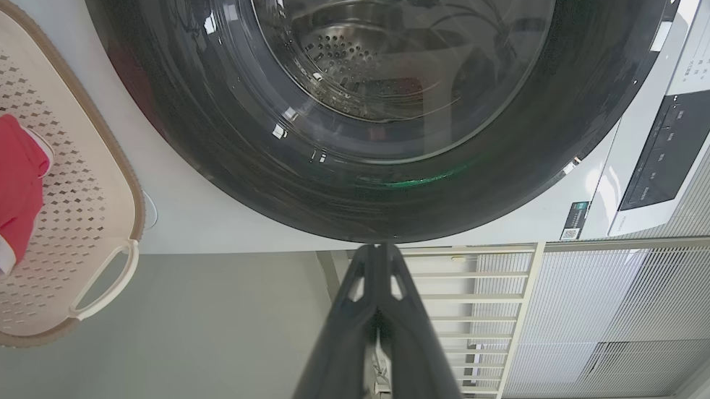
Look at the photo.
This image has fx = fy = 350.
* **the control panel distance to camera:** 0.349 m
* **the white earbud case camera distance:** not in the image
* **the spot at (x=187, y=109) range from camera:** 0.379 m
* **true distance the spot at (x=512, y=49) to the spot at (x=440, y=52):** 0.071 m
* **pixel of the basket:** (x=95, y=182)
